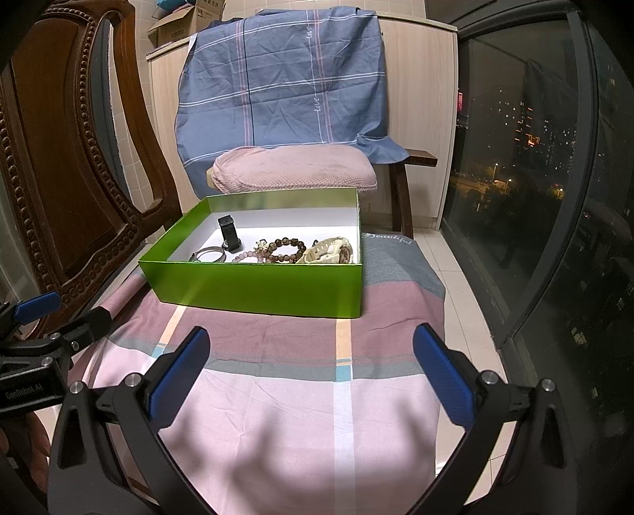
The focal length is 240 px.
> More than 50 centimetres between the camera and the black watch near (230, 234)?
Nope.
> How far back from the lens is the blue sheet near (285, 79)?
83.7 centimetres.
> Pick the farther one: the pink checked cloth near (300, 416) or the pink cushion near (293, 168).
The pink cushion.
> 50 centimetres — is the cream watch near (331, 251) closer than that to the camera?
Yep.
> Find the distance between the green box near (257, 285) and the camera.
24.3 centimetres.
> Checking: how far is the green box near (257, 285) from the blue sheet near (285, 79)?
99.3 centimetres.
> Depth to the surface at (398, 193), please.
90.5 centimetres.
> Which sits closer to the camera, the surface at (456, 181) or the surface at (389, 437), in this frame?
The surface at (389, 437).
